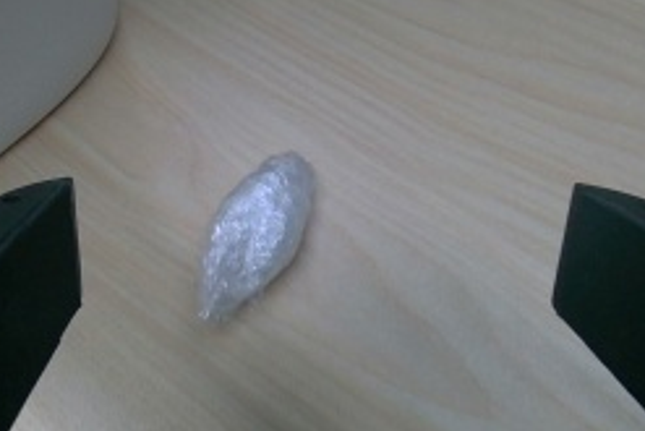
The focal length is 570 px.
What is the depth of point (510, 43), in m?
0.221
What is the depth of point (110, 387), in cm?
15.6
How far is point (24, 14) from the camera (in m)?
0.179
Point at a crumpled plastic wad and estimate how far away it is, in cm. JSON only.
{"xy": [257, 236], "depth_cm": 16.4}
